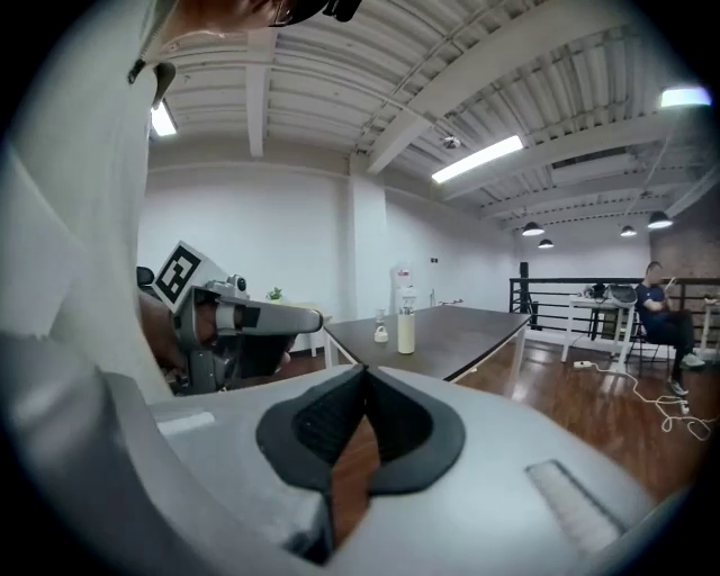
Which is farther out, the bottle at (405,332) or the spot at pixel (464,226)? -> Probably the spot at pixel (464,226).
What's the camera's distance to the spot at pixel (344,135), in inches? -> About 70.5 in.
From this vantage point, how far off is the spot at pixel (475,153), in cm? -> Somewhere near 134.3 cm.
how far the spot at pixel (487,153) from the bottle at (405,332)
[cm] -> Looks like 205.9 cm.
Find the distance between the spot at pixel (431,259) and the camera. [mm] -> Roughly 3078 mm from the viewpoint.
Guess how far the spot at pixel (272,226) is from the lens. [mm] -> The camera is 1863 mm from the spot at pixel (272,226).
